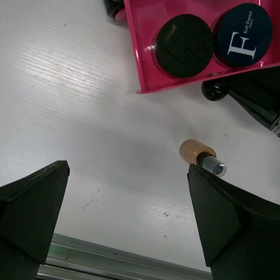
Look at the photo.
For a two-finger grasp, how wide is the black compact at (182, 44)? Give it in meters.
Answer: 0.062
